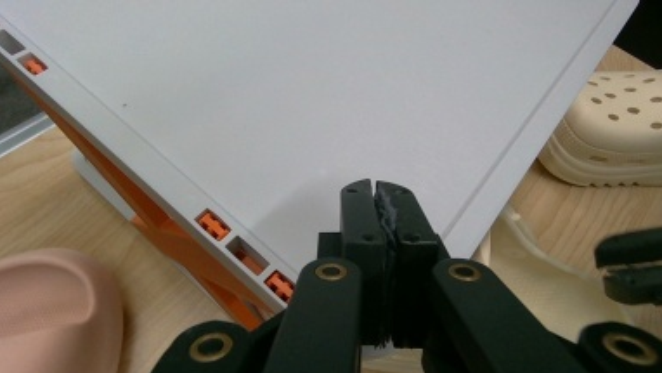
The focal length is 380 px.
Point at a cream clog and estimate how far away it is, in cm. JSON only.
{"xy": [626, 141], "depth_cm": 30.7}
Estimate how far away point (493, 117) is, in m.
0.141
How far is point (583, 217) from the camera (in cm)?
33.5
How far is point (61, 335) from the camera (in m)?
0.196
